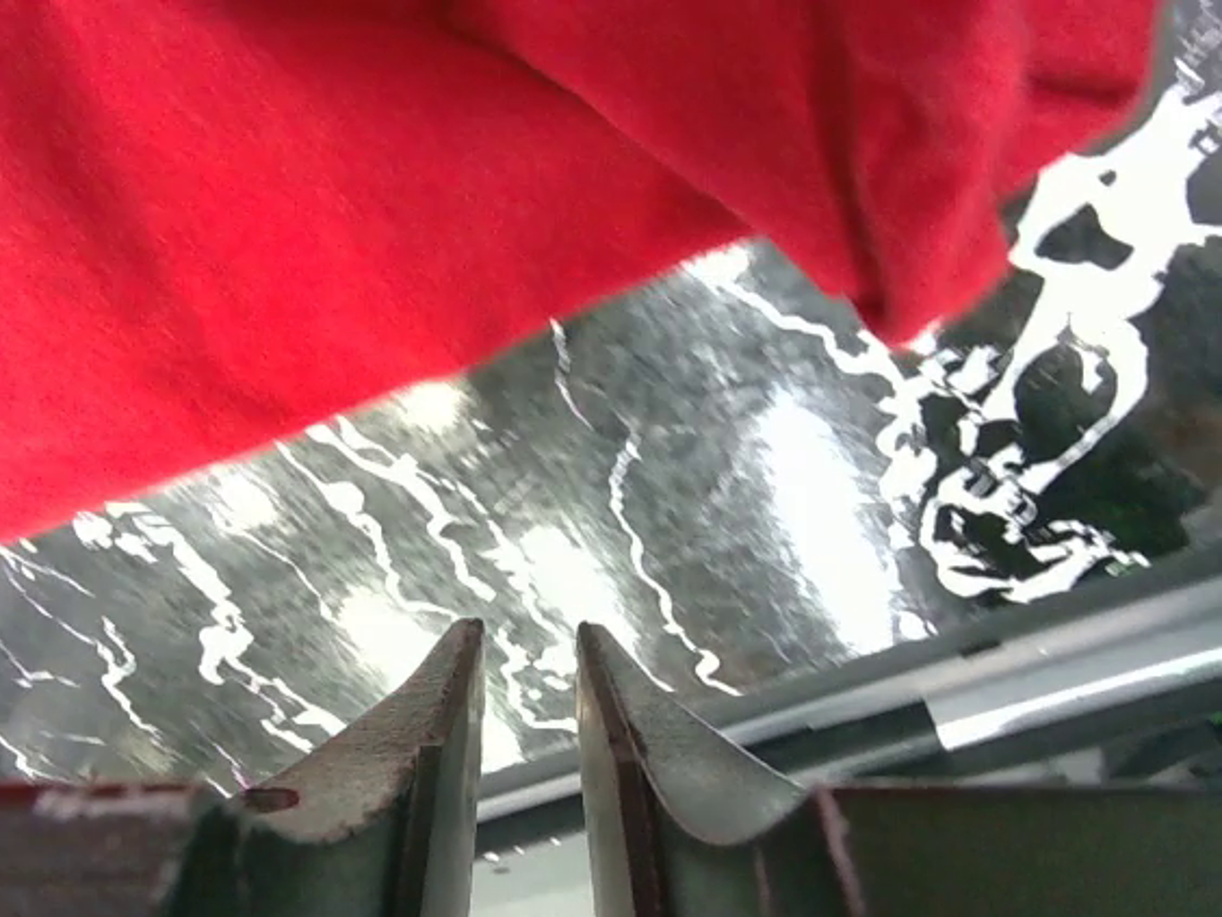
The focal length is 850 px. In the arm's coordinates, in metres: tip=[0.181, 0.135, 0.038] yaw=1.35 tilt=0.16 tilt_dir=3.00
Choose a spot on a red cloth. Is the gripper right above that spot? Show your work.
Red cloth: at (150, 237)
Going straight down, the gripper lands at: (530, 514)
Offset right in the image ≈ -0.059 m
Offset up in the image ≈ 0.061 m
Image right, in the arm's axes = (cos(yaw), sin(yaw)) = (cos(1.35), sin(1.35)) = (0.219, 0.976)
Image up, in the arm's axes = (-sin(yaw), cos(yaw)) = (-0.976, 0.219)
Move = offset right * image right + offset up * image up = -0.059 * (0.219, 0.976) + 0.061 * (-0.976, 0.219) = (-0.072, -0.044) m
New position = tip + move = (0.181, 0.135) + (-0.072, -0.044) = (0.109, 0.091) m
Length of the move = sqrt((-0.072)^2 + (-0.044)^2) = 0.084 m
Lined up (within 0.02 m)? 0.084 >= 0.02, so no
